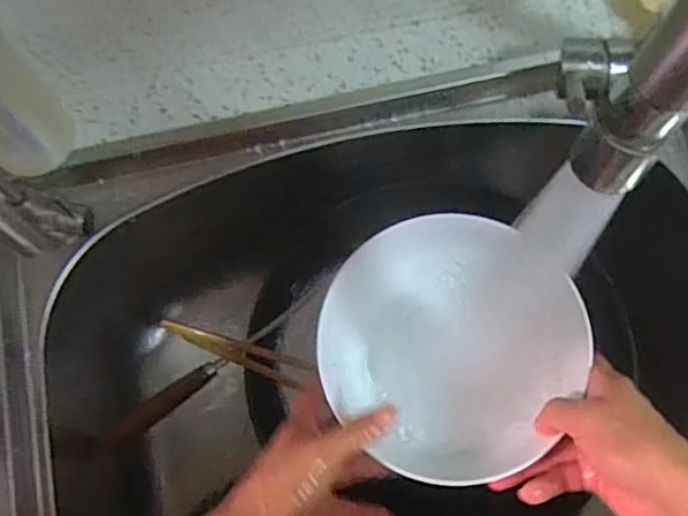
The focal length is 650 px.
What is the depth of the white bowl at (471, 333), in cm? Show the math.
Edge pixels: (315, 349), (593, 349)
Actual size ≈ 19.3 cm
Apparent size = 593 - 315 = 278 px
Depth = focal length * actual size / apparent size = 650 * 19.3 / 278 = 45.1 cm
